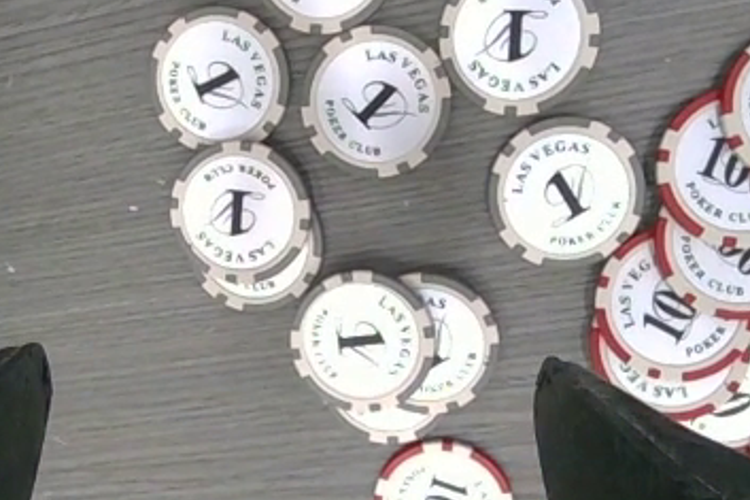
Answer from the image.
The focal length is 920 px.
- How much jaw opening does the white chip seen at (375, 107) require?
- It's about 37 mm across.
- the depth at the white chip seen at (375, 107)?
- The depth is 244 mm.
